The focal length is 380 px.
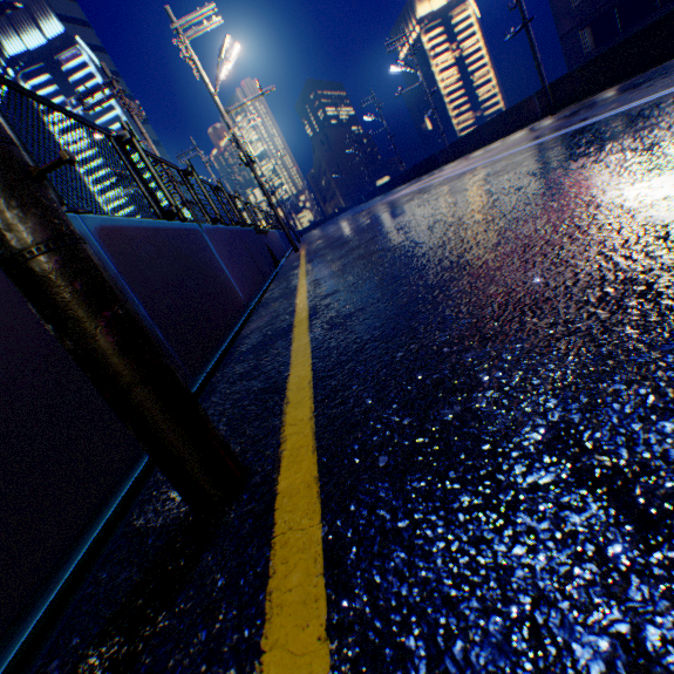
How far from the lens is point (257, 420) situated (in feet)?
5.55

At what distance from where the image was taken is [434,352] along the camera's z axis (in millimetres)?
1436

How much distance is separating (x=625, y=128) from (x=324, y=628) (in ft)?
17.7

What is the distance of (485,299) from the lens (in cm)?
165

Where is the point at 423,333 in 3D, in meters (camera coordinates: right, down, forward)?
(0.39, -0.02, 1.65)

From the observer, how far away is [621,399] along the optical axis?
799 millimetres

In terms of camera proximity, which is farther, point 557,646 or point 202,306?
point 202,306

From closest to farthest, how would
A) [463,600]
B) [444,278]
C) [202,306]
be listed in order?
1. [463,600]
2. [444,278]
3. [202,306]

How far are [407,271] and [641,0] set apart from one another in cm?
3178

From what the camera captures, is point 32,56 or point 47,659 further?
point 32,56

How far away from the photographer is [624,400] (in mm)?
793

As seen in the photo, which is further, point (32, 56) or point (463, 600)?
point (32, 56)

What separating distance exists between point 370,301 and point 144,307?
1561 millimetres

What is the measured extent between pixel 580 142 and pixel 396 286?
13.2 ft

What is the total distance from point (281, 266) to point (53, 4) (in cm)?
11097

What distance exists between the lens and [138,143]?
14.7 feet

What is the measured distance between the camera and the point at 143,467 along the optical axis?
65.5 inches

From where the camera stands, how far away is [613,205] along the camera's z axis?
193 cm

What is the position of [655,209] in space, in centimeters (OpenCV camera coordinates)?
(143, -57, 162)

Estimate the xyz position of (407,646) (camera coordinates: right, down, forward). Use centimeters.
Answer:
(11, 48, 59)

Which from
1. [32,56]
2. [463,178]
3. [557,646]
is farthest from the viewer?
[32,56]

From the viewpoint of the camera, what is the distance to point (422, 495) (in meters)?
0.84

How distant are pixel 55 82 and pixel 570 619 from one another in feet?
324
